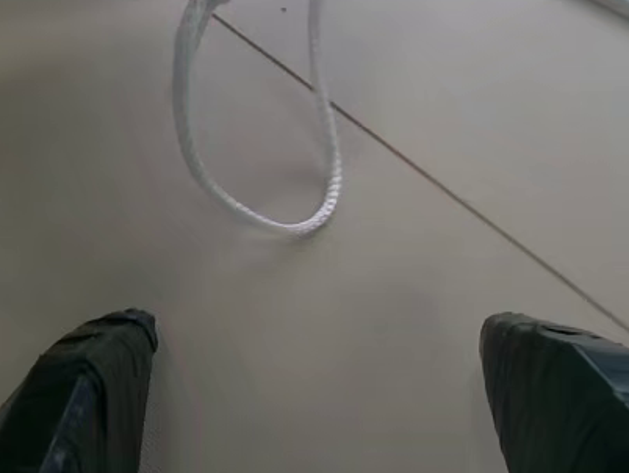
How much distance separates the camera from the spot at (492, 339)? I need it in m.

About 0.098 metres from the camera.

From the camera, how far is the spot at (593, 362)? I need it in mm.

Estimated at 73 millimetres.

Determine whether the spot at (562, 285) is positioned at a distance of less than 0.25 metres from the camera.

yes

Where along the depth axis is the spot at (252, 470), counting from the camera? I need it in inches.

Maybe 3.8 inches.

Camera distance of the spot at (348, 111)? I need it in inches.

The camera is 6.8 inches from the spot at (348, 111).

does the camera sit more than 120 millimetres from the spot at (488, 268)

yes

